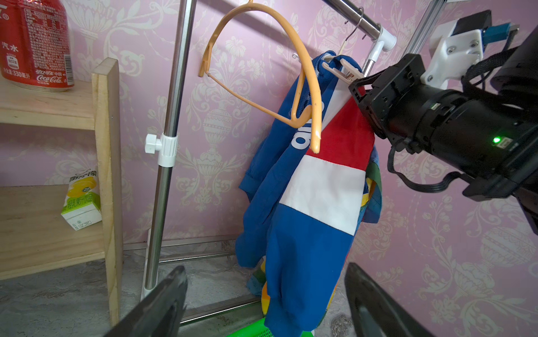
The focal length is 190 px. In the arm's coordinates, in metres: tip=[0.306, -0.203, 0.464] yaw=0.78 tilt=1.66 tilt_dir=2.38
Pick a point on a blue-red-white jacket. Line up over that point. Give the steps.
Blue-red-white jacket: pixel (314, 204)
Going straight down, the gripper lands: below the picture
Offset right in the picture ≈ 0.096 m
Offset up in the picture ≈ 0.179 m
Picture right, in the arm's axes = (cos(yaw), sin(yaw)) = (cos(0.78), sin(0.78)) = (0.711, 0.703)
Picture up, in the arm's axes = (-sin(yaw), cos(yaw)) = (-0.703, 0.711)
Move = offset right · picture right + offset up · picture up = 0.096 · (0.711, 0.703) + 0.179 · (-0.703, 0.711) = (-0.058, 0.195) m
New position = tip + move = (0.306, -0.203) + (-0.058, 0.195) = (0.248, -0.008) m
Distance to move = √((-0.058)² + 0.195²) = 0.203 m
Lined up already (within 0.02 m)? 0.203 ≥ 0.02, so no
